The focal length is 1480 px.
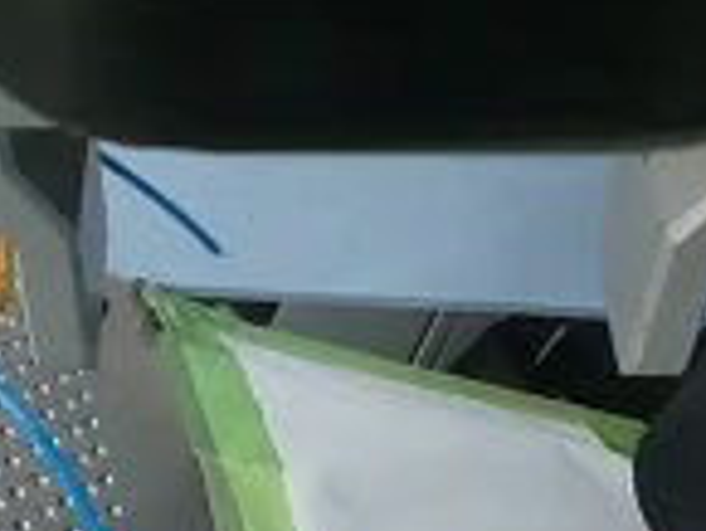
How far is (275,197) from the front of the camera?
866mm

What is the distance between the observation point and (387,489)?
0.695 meters

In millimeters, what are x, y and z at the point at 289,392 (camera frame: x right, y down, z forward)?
(-32, 63, 737)

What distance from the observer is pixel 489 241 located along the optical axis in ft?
2.926

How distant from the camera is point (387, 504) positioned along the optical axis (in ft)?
2.241

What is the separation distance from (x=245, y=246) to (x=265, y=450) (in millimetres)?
179

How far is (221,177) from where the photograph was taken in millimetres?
866

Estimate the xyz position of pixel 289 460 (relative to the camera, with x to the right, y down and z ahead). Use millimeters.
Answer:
(-29, 89, 675)

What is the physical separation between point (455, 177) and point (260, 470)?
0.338 metres

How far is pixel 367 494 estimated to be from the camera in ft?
2.241

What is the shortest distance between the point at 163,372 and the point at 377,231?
0.214m

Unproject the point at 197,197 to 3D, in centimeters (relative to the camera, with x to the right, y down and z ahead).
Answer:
(-9.0, -3.9, 84.7)

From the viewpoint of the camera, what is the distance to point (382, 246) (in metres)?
0.855

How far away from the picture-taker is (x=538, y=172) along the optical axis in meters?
0.975

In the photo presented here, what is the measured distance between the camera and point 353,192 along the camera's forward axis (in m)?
0.891

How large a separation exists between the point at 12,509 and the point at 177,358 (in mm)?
176

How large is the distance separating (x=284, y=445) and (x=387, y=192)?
256mm
